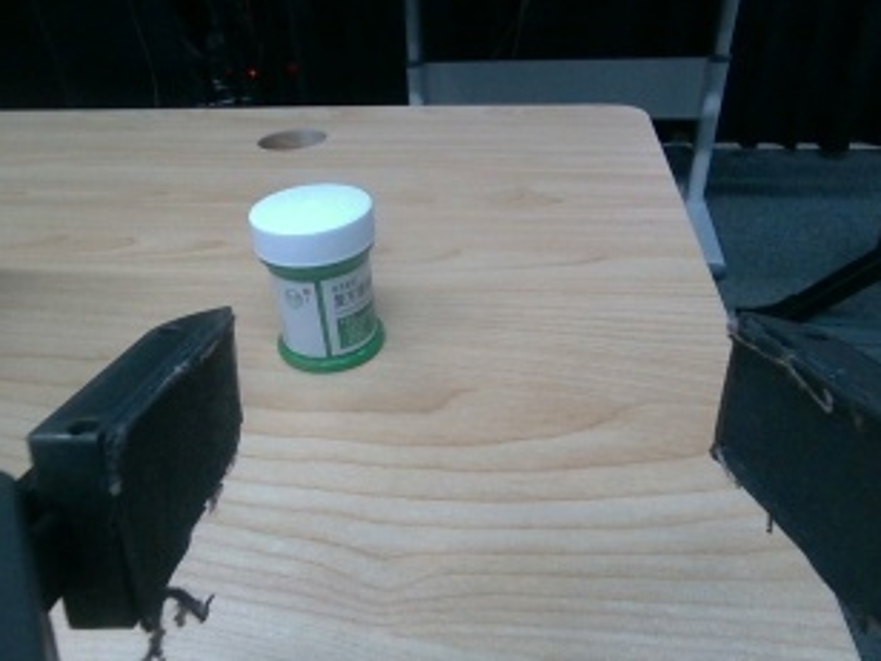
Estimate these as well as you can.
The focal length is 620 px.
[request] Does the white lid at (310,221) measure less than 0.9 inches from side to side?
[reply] no
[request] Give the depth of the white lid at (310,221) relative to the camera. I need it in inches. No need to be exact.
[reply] 8
